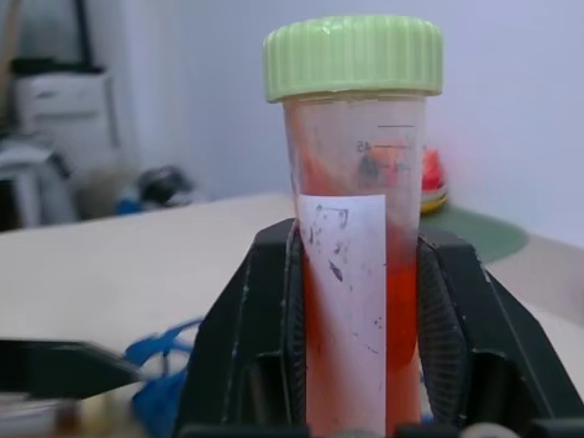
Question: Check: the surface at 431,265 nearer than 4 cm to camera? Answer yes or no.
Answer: No.

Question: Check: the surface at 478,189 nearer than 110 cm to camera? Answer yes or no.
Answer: Yes.

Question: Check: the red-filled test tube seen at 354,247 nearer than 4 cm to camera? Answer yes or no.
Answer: No.

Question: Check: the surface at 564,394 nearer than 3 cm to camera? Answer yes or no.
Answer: No.

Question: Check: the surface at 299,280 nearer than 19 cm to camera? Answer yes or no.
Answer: Yes.

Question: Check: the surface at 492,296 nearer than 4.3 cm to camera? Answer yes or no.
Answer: No.

